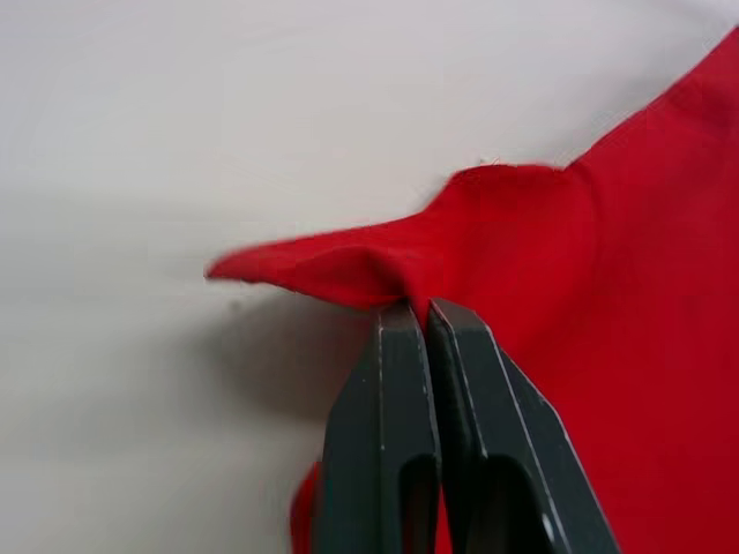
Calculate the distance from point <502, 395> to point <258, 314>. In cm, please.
9
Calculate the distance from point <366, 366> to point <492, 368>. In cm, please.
2
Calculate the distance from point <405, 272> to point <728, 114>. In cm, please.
20
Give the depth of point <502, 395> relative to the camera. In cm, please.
6
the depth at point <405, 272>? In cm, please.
9
